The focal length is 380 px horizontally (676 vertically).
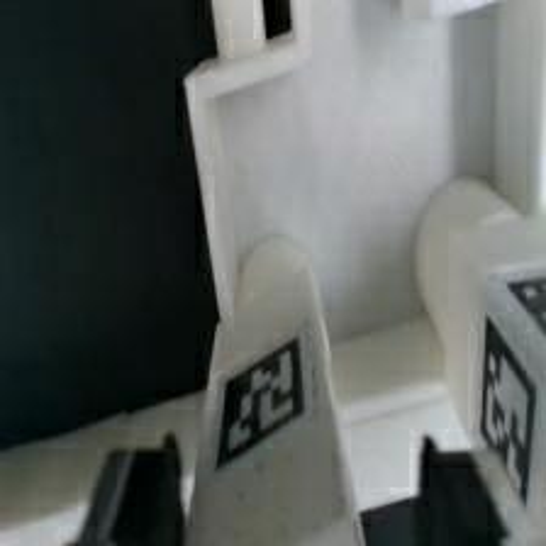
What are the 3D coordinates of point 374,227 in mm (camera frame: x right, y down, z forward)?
(36, -8, 142)

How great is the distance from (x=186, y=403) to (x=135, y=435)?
0.020 meters

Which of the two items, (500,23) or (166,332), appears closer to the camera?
(500,23)

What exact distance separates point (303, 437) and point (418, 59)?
8.8 centimetres

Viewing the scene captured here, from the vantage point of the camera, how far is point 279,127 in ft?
0.440

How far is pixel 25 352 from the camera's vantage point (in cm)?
15.3

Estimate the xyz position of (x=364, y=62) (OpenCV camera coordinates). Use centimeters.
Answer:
(2.9, -3.9, 13.0)

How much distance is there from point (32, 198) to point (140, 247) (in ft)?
0.127

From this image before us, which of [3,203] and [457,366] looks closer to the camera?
[457,366]

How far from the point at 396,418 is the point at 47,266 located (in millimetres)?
130

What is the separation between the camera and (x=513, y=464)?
9.1 centimetres

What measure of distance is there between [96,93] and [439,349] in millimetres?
130

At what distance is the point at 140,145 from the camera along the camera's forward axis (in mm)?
136

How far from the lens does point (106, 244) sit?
143mm

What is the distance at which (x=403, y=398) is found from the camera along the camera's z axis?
130 millimetres

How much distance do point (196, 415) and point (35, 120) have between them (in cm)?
8.2

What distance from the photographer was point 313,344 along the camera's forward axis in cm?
8.8

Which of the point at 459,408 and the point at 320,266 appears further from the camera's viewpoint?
the point at 320,266

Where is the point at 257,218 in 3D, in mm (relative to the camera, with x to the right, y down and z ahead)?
(-7, -10, 141)

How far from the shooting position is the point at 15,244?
0.143 metres

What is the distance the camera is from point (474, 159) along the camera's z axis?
0.448 ft
